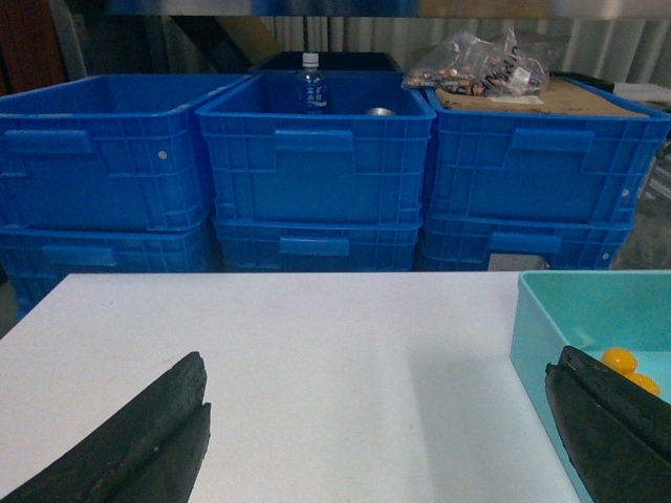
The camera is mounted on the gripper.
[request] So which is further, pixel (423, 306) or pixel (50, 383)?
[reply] That's pixel (423, 306).
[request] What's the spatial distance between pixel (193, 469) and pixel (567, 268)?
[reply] Looks like 70.5 cm.
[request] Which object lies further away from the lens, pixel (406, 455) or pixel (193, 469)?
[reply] Pixel (406, 455) is deeper.
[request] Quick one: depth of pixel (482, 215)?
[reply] It's roughly 65.0 cm from the lens.
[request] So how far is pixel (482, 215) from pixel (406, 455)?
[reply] Roughly 40.9 cm in a straight line.
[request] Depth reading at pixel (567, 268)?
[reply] Roughly 68.0 cm.
